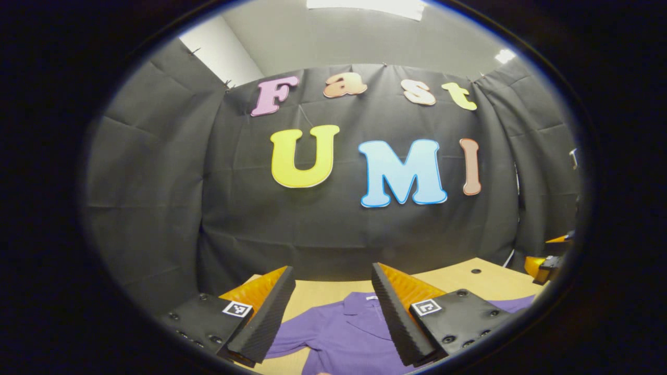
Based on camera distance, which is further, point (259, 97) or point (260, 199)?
point (259, 97)

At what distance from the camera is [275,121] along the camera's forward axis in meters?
0.899

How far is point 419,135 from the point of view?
74.7 cm

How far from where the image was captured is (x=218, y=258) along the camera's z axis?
804mm

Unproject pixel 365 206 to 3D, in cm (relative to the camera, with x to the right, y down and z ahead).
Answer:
(14.1, 7.8, 73.0)

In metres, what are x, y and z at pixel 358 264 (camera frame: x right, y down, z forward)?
(0.116, 0.391, 0.703)

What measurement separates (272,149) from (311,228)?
1.732 ft

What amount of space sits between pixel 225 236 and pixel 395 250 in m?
0.933

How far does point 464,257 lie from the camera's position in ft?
2.161

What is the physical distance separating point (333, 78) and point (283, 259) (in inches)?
52.09

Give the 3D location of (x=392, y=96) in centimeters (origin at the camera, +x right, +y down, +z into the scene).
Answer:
(35.3, -64.9, 80.4)

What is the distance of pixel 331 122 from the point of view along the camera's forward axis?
849 mm

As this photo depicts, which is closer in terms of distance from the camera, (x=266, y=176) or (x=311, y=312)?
(x=311, y=312)

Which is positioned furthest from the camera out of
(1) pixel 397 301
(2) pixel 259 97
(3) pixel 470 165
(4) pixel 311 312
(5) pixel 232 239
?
(2) pixel 259 97

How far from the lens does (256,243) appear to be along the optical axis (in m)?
0.774

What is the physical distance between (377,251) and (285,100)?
1.159 metres

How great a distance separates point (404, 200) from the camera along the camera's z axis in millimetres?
701

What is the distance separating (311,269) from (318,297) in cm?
20.5

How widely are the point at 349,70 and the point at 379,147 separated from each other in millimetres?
789

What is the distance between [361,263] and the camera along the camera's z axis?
70.2 cm

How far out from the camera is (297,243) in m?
0.746

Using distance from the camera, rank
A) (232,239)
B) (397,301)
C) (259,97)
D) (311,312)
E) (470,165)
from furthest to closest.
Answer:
(259,97), (232,239), (470,165), (311,312), (397,301)
